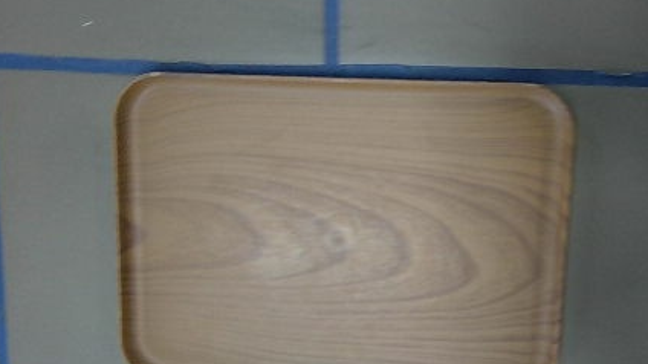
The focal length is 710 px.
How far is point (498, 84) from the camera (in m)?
0.47
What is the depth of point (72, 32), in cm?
48.1
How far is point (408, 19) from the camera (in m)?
0.47
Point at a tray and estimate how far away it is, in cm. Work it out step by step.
Pixel: (329, 236)
Endpoints: (119, 231), (564, 244)
Size in pixels = sqrt((564 - 119)**2 + (244 - 231)**2) = 445 px
Real size ~ 30.8 cm
Depth = focal length * real size / size in pixels = 710 * 30.8 / 445 = 49.1 cm
